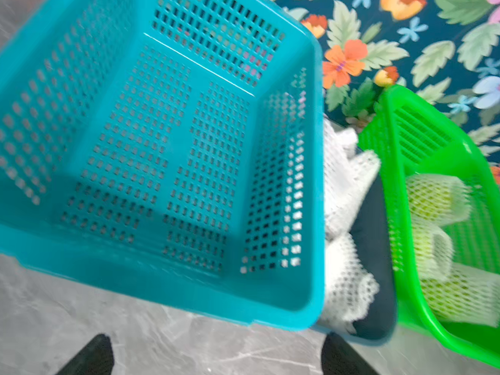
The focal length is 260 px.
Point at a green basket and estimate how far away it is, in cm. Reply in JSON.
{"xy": [418, 142], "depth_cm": 48.5}
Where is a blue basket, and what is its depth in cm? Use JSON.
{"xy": [124, 159], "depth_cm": 27.6}
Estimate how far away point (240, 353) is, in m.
0.261
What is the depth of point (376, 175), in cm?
35.7
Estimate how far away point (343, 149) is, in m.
0.313
